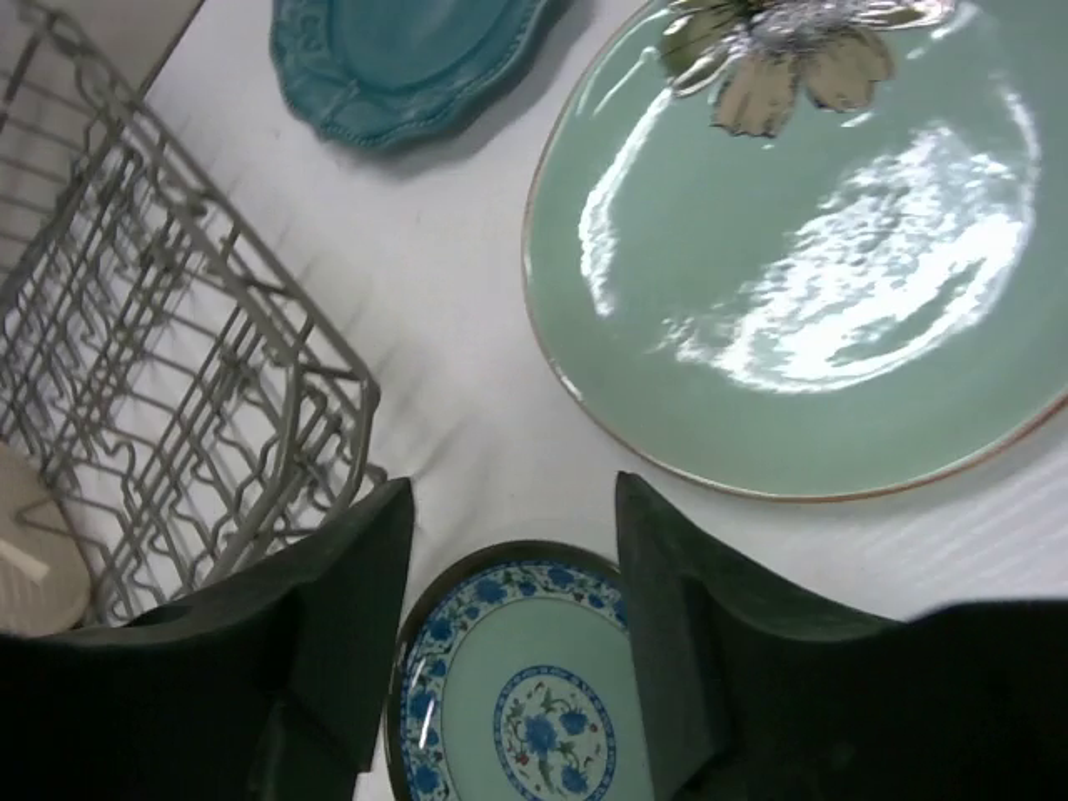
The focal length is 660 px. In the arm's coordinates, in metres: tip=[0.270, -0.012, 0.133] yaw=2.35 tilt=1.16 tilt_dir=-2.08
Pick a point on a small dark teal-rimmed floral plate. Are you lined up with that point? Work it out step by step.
Small dark teal-rimmed floral plate: at (513, 700)
Where the gripper would land if lowered vertically: (685, 507)
Gap right in the picture ~ -0.075 m
Gap up in the picture ~ -0.073 m
Picture right, in the arm's axes = (cos(yaw), sin(yaw)) = (cos(2.35), sin(2.35)) = (-0.703, 0.711)
Picture up, in the arm's axes = (-sin(yaw), cos(yaw)) = (-0.711, -0.703)
Move = gap right * picture right + gap up * picture up = -0.075 * (-0.703, 0.711) + (-0.073) * (-0.711, -0.703) = (0.105, -0.002) m
Goal = tip + move = (0.270, -0.012) + (0.105, -0.002) = (0.375, -0.014) m
Distance to move = sqrt(0.105**2 + (-0.002)**2) = 0.105 m
Lined up (within 0.02 m)? 0.105 >= 0.02, so no
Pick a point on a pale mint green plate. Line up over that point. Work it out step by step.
Pale mint green plate: at (818, 312)
Where the gripper would land if lowered vertically: (685, 507)
Gap right in the picture ~ 0.052 m
Gap up in the picture ~ 0.063 m
Picture right, in the arm's axes = (cos(yaw), sin(yaw)) = (cos(2.35), sin(2.35)) = (-0.703, 0.711)
Picture up, in the arm's axes = (-sin(yaw), cos(yaw)) = (-0.711, -0.703)
Move = gap right * picture right + gap up * picture up = 0.052 * (-0.703, 0.711) + 0.063 * (-0.711, -0.703) = (-0.081, -0.007) m
Goal = tip + move = (0.270, -0.012) + (-0.081, -0.007) = (0.189, -0.019) m
Distance to move = sqrt((-0.081)**2 + (-0.007)**2) = 0.081 m
Already lined up (within 0.02 m)? 0.081 >= 0.02, so no
